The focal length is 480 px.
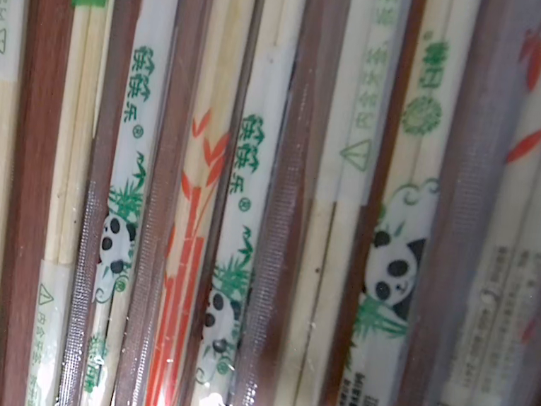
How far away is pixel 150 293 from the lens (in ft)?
0.443

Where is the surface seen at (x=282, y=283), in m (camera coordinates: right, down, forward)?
(0.002, 0.020, 0.128)

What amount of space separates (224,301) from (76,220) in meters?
0.051

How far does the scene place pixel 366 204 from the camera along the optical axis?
128mm

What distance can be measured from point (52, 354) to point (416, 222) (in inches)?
4.27

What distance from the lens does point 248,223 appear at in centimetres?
12.9

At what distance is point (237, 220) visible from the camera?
130 millimetres

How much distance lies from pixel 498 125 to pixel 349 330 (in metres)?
0.052

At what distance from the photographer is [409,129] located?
0.125m

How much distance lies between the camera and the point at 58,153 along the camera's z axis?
0.453 ft

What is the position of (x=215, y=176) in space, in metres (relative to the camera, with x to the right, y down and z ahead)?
(-0.015, -0.006, 0.130)

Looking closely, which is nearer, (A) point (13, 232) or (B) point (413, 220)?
(B) point (413, 220)

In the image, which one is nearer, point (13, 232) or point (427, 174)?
point (427, 174)

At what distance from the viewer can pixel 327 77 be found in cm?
12.7

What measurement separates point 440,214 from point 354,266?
21mm

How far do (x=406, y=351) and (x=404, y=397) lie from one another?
0.036 feet

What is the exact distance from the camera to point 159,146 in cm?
13.5

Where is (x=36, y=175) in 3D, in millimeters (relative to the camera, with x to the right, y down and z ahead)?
(-75, -10, 144)

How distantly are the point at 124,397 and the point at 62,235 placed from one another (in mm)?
52

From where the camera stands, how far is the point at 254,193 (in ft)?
0.423
